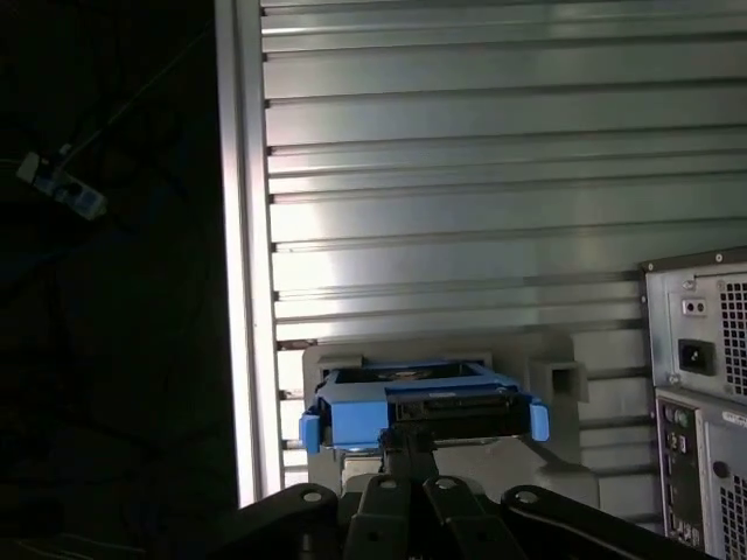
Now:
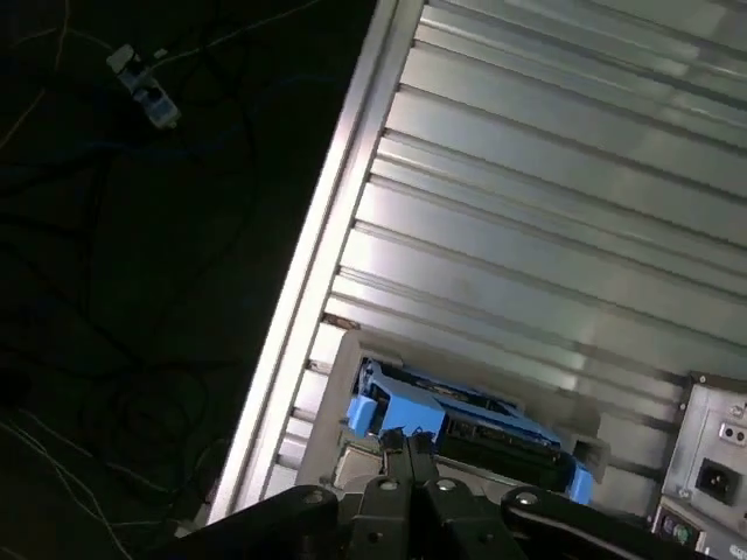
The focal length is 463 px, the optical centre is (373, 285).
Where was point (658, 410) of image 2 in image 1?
[624, 310]
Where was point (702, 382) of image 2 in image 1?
[651, 269]
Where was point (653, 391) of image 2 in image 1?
[612, 295]
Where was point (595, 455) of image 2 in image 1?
[576, 377]
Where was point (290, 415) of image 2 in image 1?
[282, 449]
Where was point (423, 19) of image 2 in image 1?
[265, 31]
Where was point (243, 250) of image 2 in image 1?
[215, 303]
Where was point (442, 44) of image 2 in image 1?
[296, 48]
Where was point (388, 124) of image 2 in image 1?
[269, 142]
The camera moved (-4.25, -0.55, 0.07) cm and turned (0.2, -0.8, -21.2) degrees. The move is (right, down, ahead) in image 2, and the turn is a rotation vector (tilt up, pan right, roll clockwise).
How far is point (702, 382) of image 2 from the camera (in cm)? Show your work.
In image 1: (651, 269)
Lens distortion: small
Without the rotation = (651, 269) rotated by (-0.2, 0.8, 21.2) degrees = (646, 374)
Shift in x = 646 - 702 = -56 px
Pixels from centre = 646 - 373 = 273 px
Depth = (focal length * move right - pixels from centre * move ahead) / shift = (463 * (-4.25) - 273 * 0.07) / (-56) = (-1967.75 - 19.11) / (-56) = -1986.86 / (-56) = 35.5 cm
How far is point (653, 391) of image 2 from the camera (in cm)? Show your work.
In image 1: (612, 295)
Lens distortion: small
Without the rotation = (612, 295) rotated by (-0.2, 0.8, 21.2) degrees = (600, 384)
Shift in x = 600 - 653 = -53 px
Pixels from centre = 600 - 373 = 227 px
Depth = (focal length * move right - pixels from centre * move ahead) / shift = (463 * (-4.25) - 227 * 0.07) / (-53) = (-1967.75 - 15.89) / (-53) = -1983.64 / (-53) = 37.4 cm
